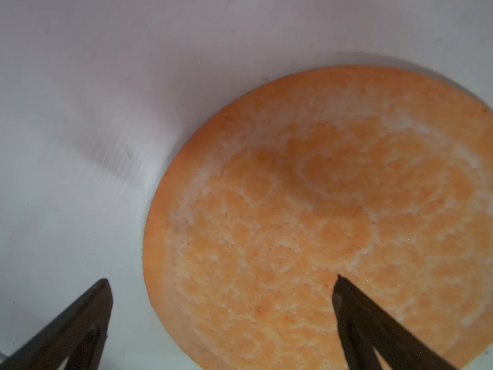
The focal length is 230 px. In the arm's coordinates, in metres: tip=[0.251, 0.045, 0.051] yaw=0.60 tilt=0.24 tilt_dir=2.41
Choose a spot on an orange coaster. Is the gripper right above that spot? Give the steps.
Orange coaster: pixel (332, 211)
Spot straight below the gripper: (222, 242)
Error right in the image ≈ 0.058 m
Error up in the image ≈ 0.021 m
Image right, in the arm's axes = (cos(yaw), sin(yaw)) = (cos(0.60), sin(0.60)) = (0.825, 0.565)
Image up, in the arm's axes = (-sin(yaw), cos(yaw)) = (-0.565, 0.825)
Move = error right × image right + error up × image up = 0.058 × (0.825, 0.565) + 0.021 × (-0.565, 0.825) = (0.036, 0.050) m
New position = tip + move = (0.251, 0.045) + (0.036, 0.050) = (0.287, 0.095) m
Distance to move = √(0.036² + 0.050²) = 0.062 m
Lined up (within 0.02 m)? 0.062 ≥ 0.02, so no
